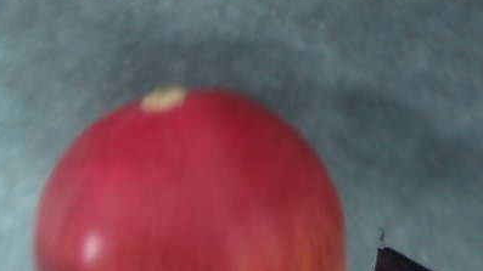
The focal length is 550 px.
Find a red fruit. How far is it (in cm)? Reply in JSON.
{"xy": [190, 250], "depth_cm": 10.7}
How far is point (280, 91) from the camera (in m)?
0.171
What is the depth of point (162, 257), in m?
0.108
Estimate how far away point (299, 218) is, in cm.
11.4
